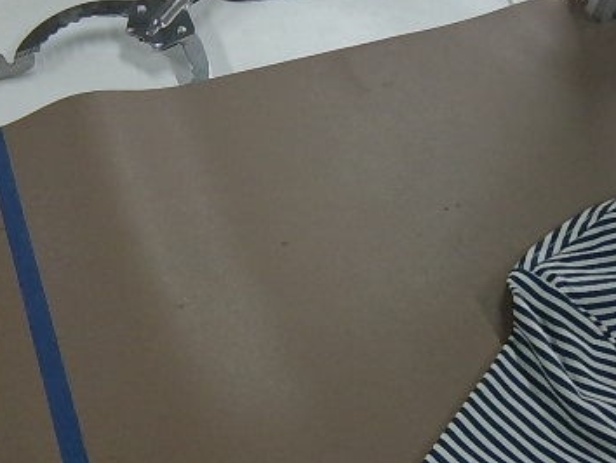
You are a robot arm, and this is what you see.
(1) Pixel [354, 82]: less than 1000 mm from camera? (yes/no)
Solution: yes
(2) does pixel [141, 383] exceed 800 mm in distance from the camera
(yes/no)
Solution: no
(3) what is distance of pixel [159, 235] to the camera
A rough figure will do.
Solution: approximately 411 mm
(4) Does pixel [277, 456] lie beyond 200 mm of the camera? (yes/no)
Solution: yes
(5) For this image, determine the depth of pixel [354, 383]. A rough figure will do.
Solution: approximately 379 mm
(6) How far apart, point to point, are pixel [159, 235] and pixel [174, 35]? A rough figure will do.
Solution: approximately 236 mm
